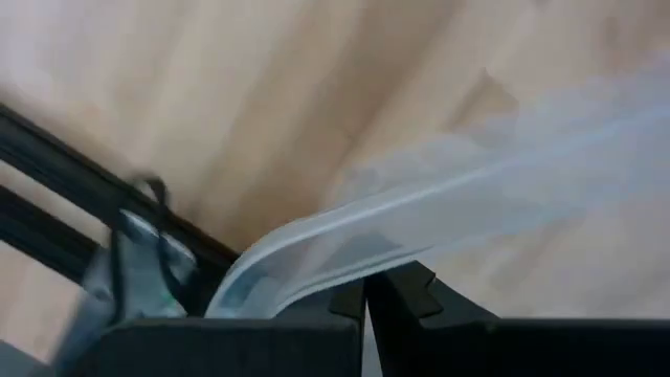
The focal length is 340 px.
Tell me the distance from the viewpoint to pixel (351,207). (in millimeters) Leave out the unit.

216

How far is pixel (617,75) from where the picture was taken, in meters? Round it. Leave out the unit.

0.18

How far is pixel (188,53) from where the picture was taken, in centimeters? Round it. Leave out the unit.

19

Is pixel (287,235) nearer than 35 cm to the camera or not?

Yes.

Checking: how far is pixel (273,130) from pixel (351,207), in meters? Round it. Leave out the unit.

0.07

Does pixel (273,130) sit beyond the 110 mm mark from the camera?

Yes.

